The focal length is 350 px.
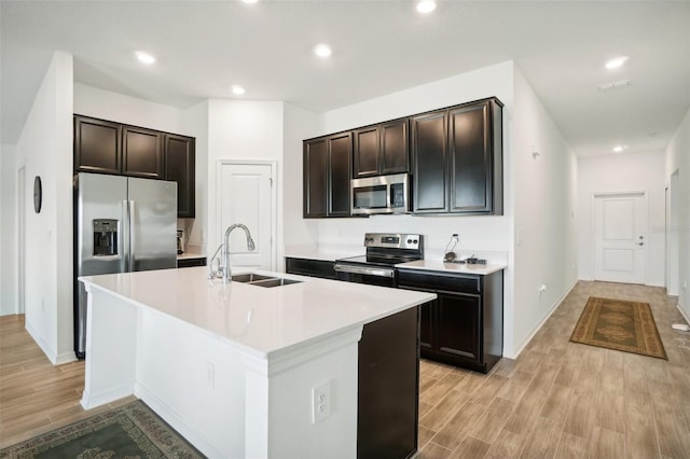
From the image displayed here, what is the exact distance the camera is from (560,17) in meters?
2.60

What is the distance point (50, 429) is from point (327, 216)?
308cm

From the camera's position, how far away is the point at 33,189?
3.93 m

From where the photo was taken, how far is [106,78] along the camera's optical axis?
3.72m

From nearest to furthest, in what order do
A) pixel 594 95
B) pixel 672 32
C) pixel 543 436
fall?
pixel 543 436, pixel 672 32, pixel 594 95

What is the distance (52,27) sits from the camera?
2754mm

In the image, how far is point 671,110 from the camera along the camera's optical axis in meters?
4.63

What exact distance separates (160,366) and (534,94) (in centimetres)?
447

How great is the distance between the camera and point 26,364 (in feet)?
10.4

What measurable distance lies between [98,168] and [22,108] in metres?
1.74

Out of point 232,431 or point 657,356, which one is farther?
point 657,356

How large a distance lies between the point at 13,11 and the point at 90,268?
2062mm

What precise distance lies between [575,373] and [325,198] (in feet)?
10.1

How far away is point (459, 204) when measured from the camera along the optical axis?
10.6ft

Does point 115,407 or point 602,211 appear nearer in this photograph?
point 115,407

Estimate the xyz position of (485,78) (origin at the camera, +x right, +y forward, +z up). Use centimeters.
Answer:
(137, 343, 147)

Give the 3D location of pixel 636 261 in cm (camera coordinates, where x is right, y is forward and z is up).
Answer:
(594, 720, -65)

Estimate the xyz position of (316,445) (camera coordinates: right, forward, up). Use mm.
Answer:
(-98, 1218, -744)

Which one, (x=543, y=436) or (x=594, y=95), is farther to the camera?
(x=594, y=95)

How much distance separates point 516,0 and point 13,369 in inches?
196

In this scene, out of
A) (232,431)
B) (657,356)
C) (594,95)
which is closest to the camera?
(232,431)

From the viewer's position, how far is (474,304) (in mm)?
2896

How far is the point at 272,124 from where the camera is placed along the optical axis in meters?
4.45
